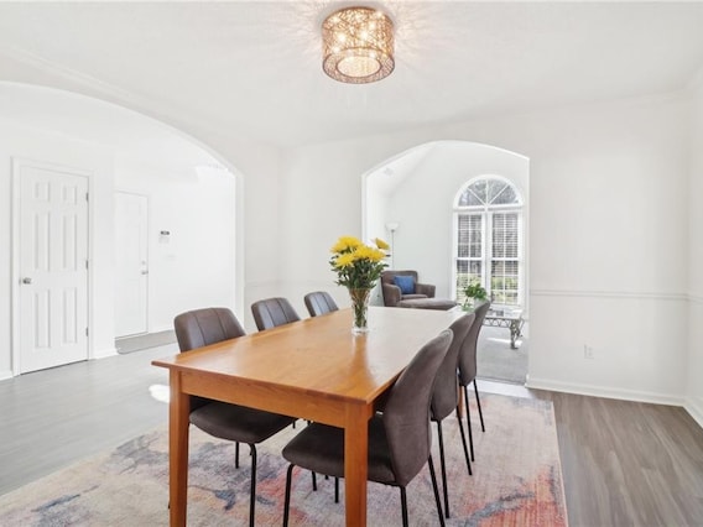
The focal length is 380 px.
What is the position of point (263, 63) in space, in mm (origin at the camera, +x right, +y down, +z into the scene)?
(-593, -1343, 2571)

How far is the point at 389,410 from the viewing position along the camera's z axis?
1281 millimetres

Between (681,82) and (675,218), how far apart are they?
1.02m

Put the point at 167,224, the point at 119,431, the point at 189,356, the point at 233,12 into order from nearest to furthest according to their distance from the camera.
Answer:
the point at 189,356, the point at 233,12, the point at 119,431, the point at 167,224

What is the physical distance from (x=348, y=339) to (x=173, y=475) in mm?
968

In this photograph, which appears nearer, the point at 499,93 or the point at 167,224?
the point at 499,93

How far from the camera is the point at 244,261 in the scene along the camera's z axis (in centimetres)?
434

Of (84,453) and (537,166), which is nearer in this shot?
(84,453)

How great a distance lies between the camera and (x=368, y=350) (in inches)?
70.3

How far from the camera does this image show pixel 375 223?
7077mm

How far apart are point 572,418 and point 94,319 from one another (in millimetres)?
4984

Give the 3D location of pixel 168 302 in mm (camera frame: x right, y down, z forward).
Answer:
(-2945, 630, 6201)

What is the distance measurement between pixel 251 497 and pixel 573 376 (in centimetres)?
297

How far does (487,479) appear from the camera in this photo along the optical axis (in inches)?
80.1

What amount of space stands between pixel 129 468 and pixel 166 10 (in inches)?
98.1

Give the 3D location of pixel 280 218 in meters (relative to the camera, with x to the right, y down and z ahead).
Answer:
(-0.90, -0.57, 4.85)

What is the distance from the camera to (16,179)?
385 centimetres

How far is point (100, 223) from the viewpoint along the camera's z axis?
4611mm

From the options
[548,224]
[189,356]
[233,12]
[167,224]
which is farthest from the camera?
[167,224]

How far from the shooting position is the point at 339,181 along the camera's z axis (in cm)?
449

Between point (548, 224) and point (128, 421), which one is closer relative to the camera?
point (128, 421)

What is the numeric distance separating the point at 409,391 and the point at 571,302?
271 centimetres

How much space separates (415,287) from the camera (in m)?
6.84
